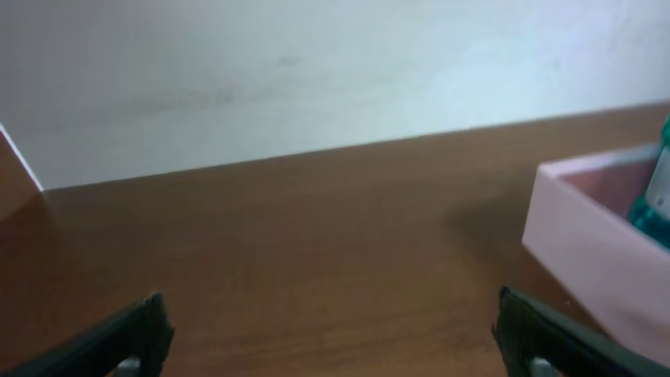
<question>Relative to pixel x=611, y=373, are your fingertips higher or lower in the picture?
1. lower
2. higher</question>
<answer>2</answer>
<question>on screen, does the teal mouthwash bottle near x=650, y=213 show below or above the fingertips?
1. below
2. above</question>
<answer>2</answer>
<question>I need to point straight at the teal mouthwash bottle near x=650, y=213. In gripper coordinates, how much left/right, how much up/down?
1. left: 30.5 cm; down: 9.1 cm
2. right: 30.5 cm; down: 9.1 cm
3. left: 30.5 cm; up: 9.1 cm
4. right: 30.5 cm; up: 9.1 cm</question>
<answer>2</answer>
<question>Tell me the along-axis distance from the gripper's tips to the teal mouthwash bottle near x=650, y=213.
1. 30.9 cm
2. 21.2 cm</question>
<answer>2</answer>
